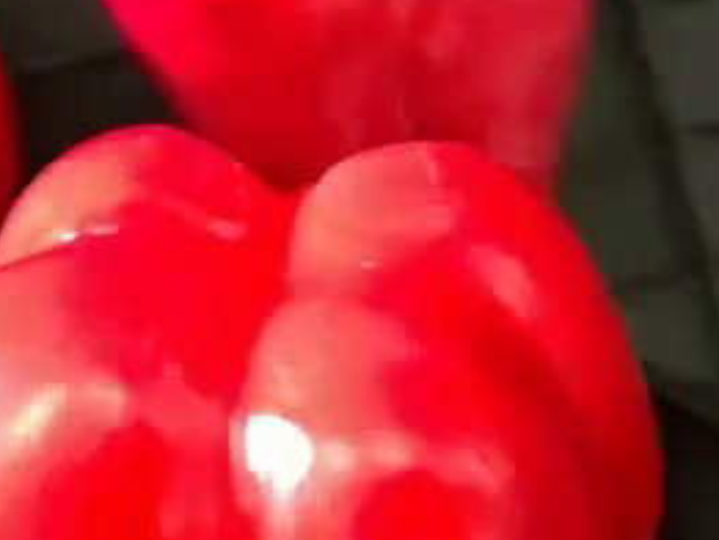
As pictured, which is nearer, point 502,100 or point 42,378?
point 42,378

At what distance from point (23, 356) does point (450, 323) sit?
0.113ft

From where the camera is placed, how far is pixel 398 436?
0.07m

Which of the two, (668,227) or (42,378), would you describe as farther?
(668,227)

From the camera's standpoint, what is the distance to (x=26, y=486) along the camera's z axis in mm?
60

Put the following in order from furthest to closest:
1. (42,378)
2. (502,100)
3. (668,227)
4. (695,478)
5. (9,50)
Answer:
(668,227)
(9,50)
(502,100)
(695,478)
(42,378)

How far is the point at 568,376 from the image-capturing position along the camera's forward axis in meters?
0.08

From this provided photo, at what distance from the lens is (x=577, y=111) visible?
183mm

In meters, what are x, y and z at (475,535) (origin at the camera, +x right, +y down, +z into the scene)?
(0.007, 0.018, 0.064)

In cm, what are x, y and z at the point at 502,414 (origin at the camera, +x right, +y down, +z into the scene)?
(1.0, 1.0, 6.9)

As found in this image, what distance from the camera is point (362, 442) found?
6.4cm

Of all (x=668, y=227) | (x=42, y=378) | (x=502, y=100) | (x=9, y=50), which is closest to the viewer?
(x=42, y=378)

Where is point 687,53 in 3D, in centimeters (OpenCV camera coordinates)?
(6.1, -4.1, 18.4)

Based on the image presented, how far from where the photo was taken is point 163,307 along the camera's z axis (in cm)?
7.0

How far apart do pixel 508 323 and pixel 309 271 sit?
0.02 meters

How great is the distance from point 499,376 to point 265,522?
0.070ft

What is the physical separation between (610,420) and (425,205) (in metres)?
0.02

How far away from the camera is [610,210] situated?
18.6 cm

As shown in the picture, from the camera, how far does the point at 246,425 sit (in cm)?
6.6

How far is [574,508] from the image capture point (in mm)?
70

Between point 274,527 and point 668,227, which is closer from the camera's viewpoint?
point 274,527
